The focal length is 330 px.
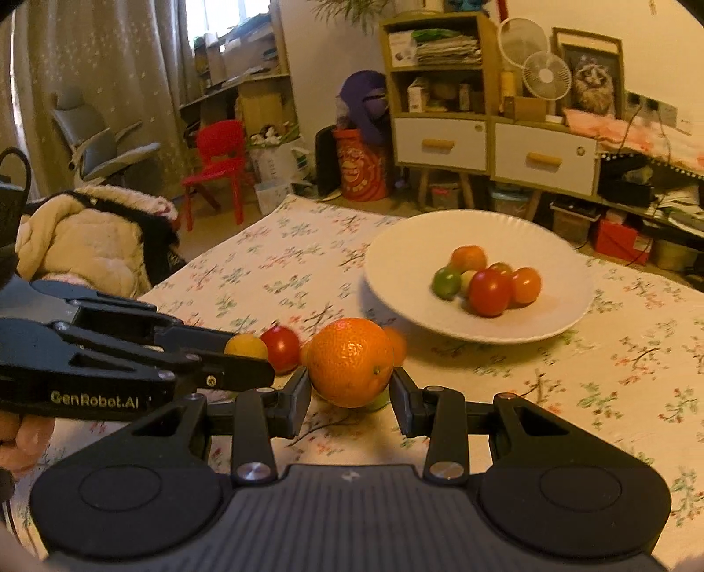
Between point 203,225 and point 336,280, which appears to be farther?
point 203,225

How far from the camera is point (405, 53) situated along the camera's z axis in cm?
92.6

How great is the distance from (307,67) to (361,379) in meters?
1.826

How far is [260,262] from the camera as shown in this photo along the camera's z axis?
397mm

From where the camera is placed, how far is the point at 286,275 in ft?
1.198

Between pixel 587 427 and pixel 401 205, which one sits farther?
pixel 401 205

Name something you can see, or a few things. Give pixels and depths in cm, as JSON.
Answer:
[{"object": "red chair", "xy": [218, 162], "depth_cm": 151.8}, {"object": "grey chair", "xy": [101, 141], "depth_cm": 131.1}]

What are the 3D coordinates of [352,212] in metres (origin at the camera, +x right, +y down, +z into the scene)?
(0.004, -0.132, 0.485)

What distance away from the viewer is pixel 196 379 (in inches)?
4.65

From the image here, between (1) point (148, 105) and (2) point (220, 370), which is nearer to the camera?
(2) point (220, 370)

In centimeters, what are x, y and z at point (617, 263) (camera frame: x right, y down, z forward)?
(88.9, -12.1, 81.3)

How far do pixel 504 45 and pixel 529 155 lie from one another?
1.544 feet

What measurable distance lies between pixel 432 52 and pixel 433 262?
38.19 inches

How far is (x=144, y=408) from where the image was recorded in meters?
0.091

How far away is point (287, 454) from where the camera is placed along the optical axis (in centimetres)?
19.2

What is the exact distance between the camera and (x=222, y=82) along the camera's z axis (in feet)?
5.160

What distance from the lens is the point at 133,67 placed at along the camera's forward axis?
1.385 m

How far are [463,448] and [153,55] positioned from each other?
98.71 inches
